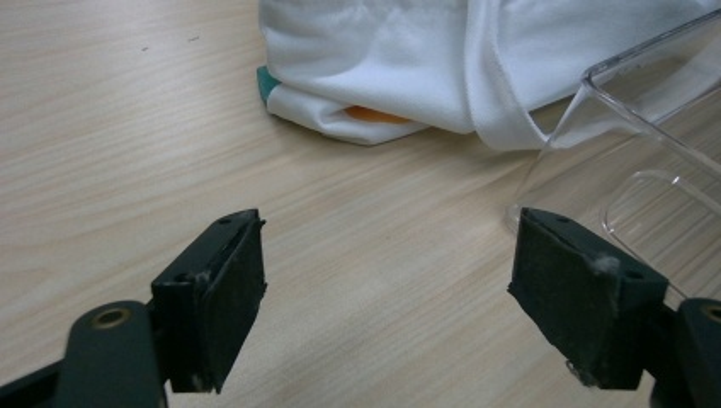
Input: Give me the depth of point x=14, y=228. I need it in m. Reply in plain English.
Output: I'd estimate 0.162 metres.
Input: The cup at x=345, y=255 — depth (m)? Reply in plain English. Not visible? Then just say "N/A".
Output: N/A
